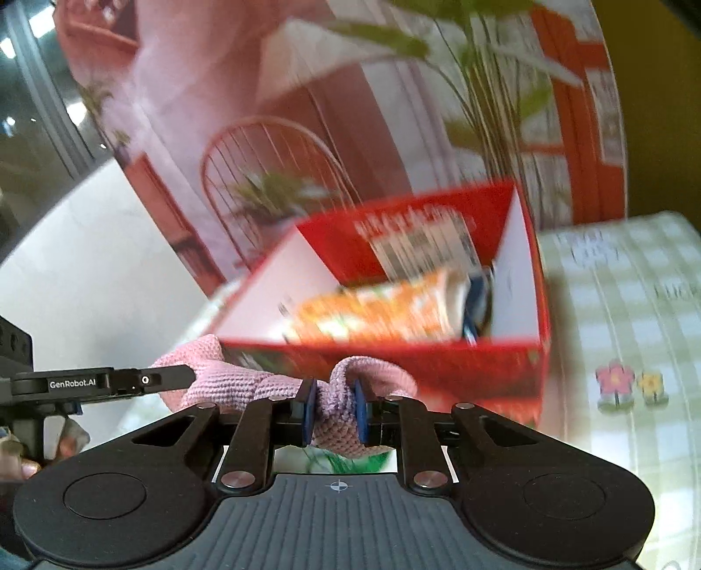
Q1. Where in the image do you see the open red box, and how far from the camera (in mm)?
A1. [438, 364], 194 millimeters

Q2. Tell me: the spot at [241, 451] or the spot at [336, 283], which is nearer the camera?
A2. spot at [241, 451]

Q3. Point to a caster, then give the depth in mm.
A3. not found

Q4. How far away from the viewer does the orange-and-white packet sit (mm)?
A4. 325

Q5. Is the spot at [131, 268] further away from the camera than the spot at [206, 149]?
A5. yes

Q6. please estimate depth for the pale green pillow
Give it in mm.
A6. no pale green pillow in this image

